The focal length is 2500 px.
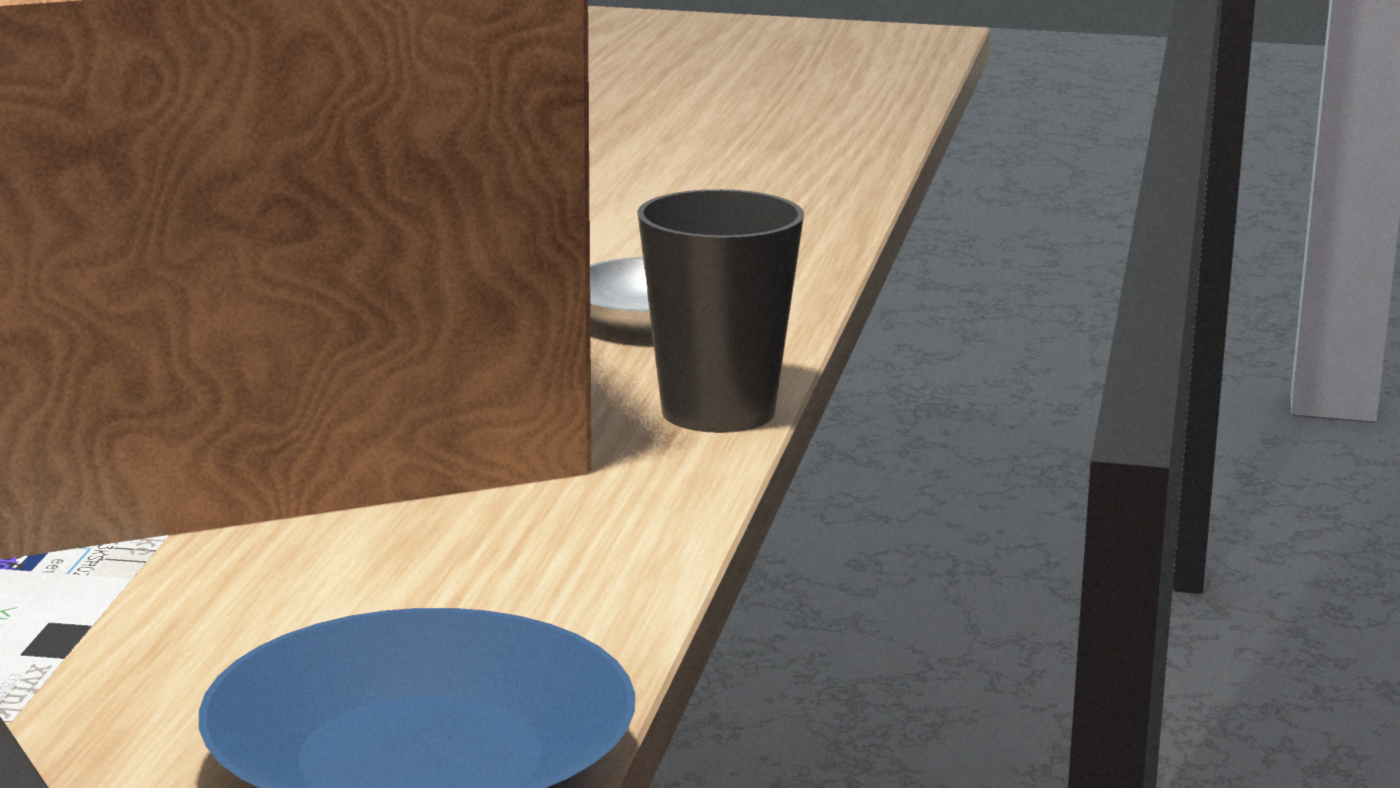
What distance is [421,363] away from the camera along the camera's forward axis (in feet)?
3.671

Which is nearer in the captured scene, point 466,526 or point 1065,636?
point 466,526

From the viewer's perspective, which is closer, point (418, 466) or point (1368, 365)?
point (418, 466)

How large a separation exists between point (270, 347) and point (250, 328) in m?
0.013

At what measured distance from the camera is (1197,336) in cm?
270.9

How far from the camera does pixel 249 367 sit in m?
1.089

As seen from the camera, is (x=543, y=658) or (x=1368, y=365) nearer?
(x=543, y=658)

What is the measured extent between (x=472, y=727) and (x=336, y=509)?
22.3 centimetres

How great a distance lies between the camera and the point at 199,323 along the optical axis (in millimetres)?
1073

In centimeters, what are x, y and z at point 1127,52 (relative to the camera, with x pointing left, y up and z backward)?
(-91.0, 72.7, -532.8)

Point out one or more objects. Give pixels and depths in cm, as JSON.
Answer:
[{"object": "cup", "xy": [719, 302], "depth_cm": 118.9}]

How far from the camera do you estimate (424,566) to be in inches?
42.26

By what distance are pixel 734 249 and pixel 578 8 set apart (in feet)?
0.488

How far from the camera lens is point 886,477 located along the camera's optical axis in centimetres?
312.6

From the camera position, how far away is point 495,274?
3.668 ft

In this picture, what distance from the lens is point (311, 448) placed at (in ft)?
3.650

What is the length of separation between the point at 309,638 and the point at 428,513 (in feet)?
0.577

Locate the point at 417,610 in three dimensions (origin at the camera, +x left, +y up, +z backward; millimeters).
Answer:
(110, -84, -976)
